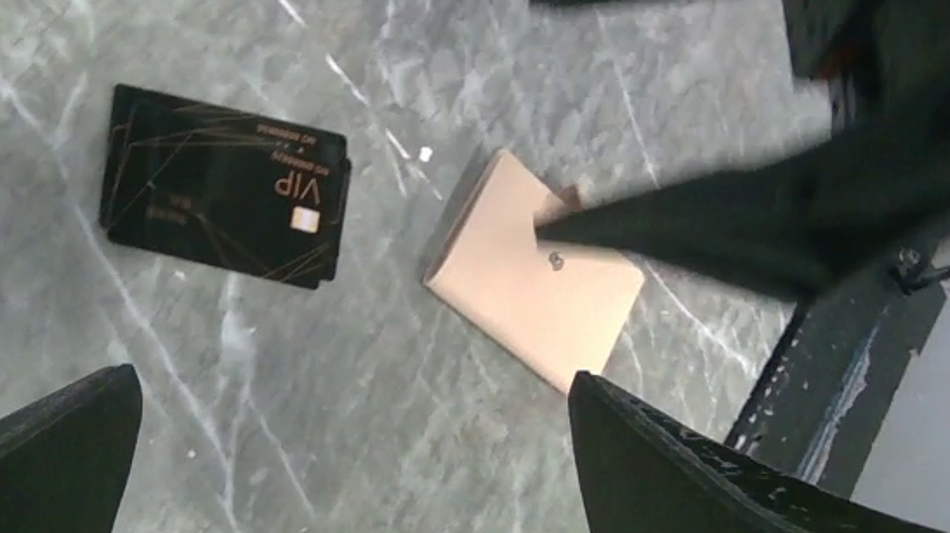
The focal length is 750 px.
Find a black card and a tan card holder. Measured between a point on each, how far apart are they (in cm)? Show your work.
Black card: pixel (224, 191), depth ≈ 28.9 cm
Tan card holder: pixel (546, 296), depth ≈ 35.7 cm
Offset across the image ≈ 14.4 cm
Depth offset = 35.7 − 28.9 = 6.8 cm
Distance = √(offset across the image² + depth offset²) = √(14.4² + 6.8²) = 15.9 cm
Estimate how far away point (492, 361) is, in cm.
35.8
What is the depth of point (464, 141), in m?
0.353
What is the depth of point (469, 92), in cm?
35.6
